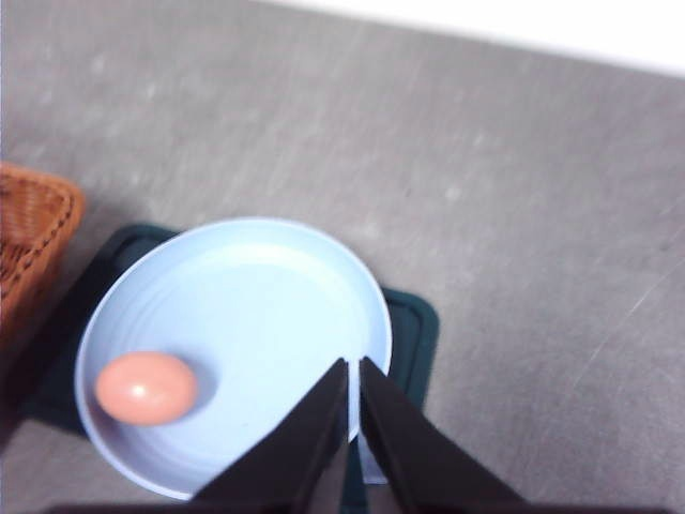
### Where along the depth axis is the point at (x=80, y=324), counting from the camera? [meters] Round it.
0.34

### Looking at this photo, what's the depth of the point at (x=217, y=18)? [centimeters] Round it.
60

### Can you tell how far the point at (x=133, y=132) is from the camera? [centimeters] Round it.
47

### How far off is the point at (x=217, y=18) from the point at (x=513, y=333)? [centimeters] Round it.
51

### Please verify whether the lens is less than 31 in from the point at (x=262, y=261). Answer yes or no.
Yes

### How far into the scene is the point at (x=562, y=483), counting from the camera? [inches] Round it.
12

